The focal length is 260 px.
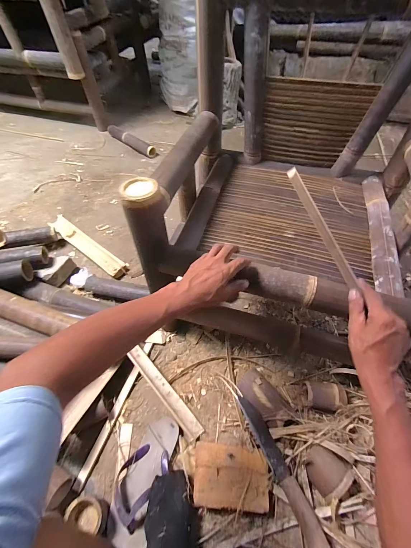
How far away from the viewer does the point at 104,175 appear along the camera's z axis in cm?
141.6

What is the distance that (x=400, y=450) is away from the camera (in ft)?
1.096

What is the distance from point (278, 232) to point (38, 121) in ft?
6.744

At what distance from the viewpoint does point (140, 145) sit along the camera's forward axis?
1517 mm

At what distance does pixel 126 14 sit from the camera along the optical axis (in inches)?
65.09

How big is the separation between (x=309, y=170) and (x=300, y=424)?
0.698m

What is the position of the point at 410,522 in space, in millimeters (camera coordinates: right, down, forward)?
(235, 284, 299)

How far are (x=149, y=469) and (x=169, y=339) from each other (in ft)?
1.085

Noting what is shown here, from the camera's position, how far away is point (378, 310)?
1.314 feet

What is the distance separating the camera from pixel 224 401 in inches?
27.74

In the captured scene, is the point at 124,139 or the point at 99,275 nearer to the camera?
the point at 99,275

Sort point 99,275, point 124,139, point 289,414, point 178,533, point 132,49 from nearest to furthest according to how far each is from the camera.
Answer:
1. point 178,533
2. point 289,414
3. point 99,275
4. point 124,139
5. point 132,49

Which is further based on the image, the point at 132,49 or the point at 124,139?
the point at 132,49

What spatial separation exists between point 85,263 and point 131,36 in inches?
68.06

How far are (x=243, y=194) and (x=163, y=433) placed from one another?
646 mm

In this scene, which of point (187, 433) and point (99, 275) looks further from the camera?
point (99, 275)

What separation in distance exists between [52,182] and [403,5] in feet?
4.844

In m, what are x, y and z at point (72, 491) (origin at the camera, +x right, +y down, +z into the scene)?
(-0.293, 0.479, 0.575)

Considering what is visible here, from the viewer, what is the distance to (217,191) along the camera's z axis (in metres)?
0.760

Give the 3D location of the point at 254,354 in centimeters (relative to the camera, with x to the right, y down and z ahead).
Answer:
(14.9, 24.4, 78.9)

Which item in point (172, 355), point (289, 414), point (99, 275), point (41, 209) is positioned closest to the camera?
point (289, 414)

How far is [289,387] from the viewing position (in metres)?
0.726

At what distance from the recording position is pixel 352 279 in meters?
0.443
